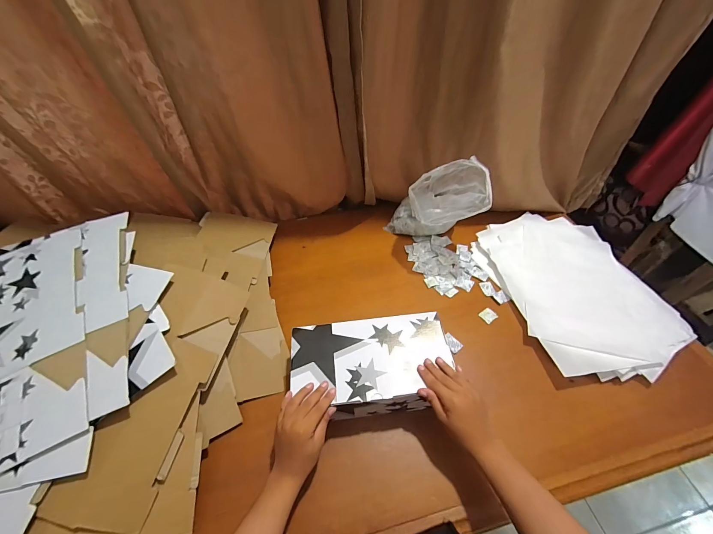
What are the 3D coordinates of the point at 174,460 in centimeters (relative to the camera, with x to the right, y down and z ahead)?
(-27.9, 29.6, 45.9)

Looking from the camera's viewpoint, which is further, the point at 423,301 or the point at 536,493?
the point at 423,301

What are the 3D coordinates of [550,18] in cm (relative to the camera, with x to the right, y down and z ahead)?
(34.1, -43.8, 52.8)

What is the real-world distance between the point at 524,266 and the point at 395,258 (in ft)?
1.01

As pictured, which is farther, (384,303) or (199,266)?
(384,303)

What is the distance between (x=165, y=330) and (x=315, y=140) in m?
0.49

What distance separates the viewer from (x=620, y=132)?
2.644 ft

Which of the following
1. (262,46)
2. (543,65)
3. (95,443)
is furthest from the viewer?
(543,65)

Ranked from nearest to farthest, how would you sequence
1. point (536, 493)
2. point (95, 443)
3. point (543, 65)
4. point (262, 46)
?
point (536, 493), point (95, 443), point (262, 46), point (543, 65)

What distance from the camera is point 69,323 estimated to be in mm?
503

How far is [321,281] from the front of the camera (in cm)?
75.5

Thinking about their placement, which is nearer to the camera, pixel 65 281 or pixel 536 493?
pixel 536 493

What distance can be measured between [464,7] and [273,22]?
323 millimetres

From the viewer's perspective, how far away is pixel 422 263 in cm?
77.2

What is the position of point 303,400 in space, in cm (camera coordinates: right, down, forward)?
(-8.3, 21.0, 47.3)

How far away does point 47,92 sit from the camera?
530mm

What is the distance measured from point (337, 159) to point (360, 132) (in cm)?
9.6

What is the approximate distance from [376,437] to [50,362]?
545 millimetres

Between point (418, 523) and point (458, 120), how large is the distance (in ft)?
2.48

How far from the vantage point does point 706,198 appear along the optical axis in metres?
0.78

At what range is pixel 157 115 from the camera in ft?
1.95

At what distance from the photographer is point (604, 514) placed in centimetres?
100.2

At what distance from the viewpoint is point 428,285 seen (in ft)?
2.41
